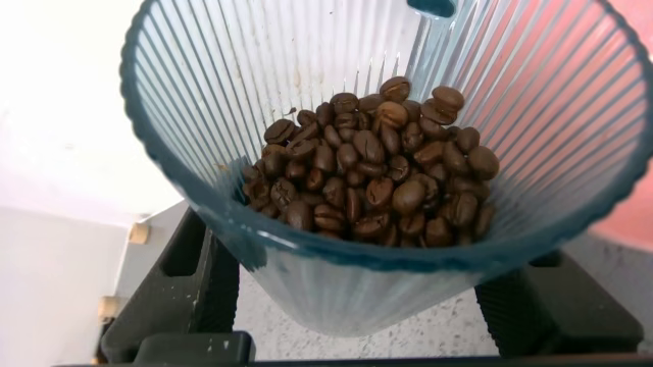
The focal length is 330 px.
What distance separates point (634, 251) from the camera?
177mm

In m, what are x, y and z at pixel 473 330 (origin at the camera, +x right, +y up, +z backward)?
(0.105, -0.102, -0.224)

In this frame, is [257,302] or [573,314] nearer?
[573,314]

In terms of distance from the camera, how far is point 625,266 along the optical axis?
0.581ft

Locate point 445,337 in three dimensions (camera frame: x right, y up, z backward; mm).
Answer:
(91, -113, -237)

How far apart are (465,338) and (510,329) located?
0.167 metres

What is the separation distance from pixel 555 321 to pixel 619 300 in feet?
0.521

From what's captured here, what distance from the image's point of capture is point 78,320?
3.466 ft

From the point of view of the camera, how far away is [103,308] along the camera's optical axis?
1.078 m

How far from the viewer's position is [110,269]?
1.120 metres

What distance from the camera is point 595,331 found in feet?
0.214

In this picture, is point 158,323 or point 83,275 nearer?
point 158,323

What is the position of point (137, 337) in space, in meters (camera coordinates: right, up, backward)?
(-0.036, -0.031, -0.065)

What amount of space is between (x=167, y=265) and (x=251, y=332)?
1.266ft

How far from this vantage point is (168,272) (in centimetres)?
7.9

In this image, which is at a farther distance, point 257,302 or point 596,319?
point 257,302

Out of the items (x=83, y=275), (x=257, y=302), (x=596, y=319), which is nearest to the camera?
(x=596, y=319)

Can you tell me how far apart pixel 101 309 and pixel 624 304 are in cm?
131.7

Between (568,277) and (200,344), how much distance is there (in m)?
0.083

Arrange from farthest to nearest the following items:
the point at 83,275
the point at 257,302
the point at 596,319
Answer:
1. the point at 83,275
2. the point at 257,302
3. the point at 596,319

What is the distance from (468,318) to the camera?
22.9 centimetres

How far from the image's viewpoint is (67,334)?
1.038 m
